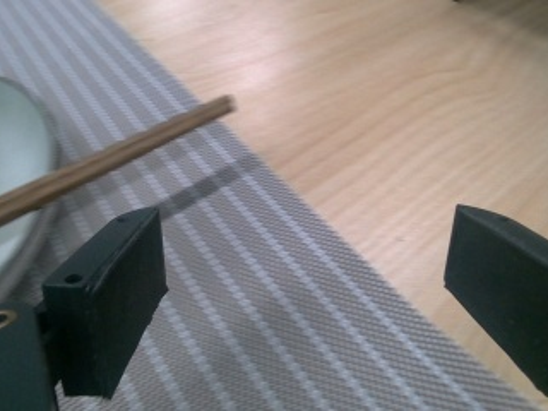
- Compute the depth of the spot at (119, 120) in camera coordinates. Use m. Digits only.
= 0.218
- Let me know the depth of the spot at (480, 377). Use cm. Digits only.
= 13.5
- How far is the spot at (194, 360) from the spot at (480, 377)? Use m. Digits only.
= 0.105
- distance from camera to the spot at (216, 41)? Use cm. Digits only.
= 26.4
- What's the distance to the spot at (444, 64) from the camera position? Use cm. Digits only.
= 24.5
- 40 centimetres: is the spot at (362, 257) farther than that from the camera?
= Nope
